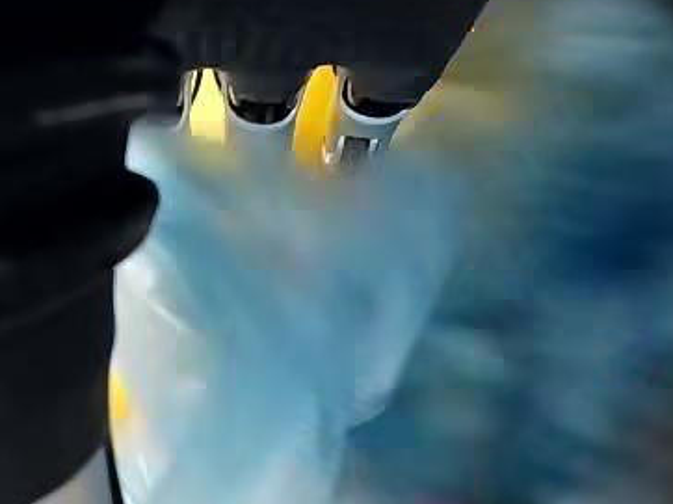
Query: What is the distance between the camera and the spot at (114, 480)? (Unit: m) Reply in plain English.
Result: The spot at (114, 480) lies at roughly 0.090 metres from the camera.
Query: Which is further off, the spot at (344, 56) or the spot at (73, 348)? Reply in plain English.
Result: Of the two, the spot at (344, 56) and the spot at (73, 348), the farther is the spot at (344, 56).
Query: How far away does the spot at (417, 8) sit from the point where this was shot? (Unit: m) Reply in plain English.
Result: In this image, the depth of the spot at (417, 8) is roughly 0.074 metres.
Query: I want to know how far the spot at (393, 47) is from the spot at (417, 8). (Unit: m) Reply in plain English.
Result: The distance of the spot at (393, 47) from the spot at (417, 8) is about 0.010 metres.
Query: What is the distance between the camera and the spot at (393, 47)? (Unit: m) Reply in plain English.
Result: In camera coordinates, the spot at (393, 47) has a depth of 0.083 metres.
Query: How far apart, point to point, are the spot at (64, 495) and the spot at (114, 480)? (Unit: m) Reply in plain English.
Result: The 3D distance between the spot at (64, 495) and the spot at (114, 480) comes to 0.028 metres.
Query: Quick one: depth of the spot at (64, 495)? (Unit: m) Reply in plain English.
Result: From where the picture was taken, the spot at (64, 495) is about 0.063 metres away.
